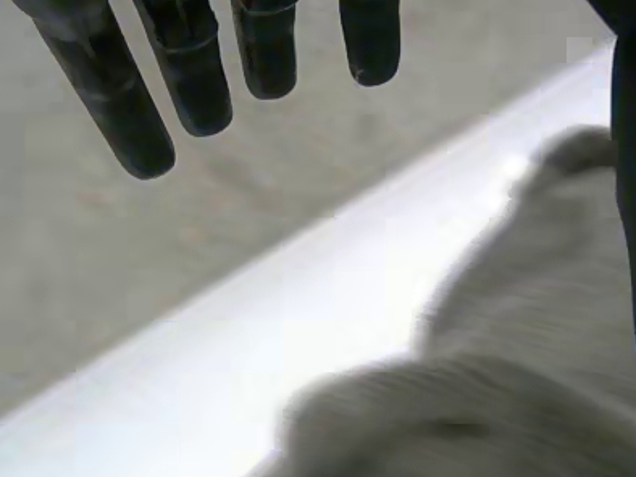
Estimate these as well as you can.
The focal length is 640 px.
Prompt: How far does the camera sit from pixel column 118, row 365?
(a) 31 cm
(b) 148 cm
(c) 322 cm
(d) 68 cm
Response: d

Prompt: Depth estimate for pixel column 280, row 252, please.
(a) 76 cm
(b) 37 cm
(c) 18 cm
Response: a

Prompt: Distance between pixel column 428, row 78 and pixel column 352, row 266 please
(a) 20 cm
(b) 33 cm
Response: b

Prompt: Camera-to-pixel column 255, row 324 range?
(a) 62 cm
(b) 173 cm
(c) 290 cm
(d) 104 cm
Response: a

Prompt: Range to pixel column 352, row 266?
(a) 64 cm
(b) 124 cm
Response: a

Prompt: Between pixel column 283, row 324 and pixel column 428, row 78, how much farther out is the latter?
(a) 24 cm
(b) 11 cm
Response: a

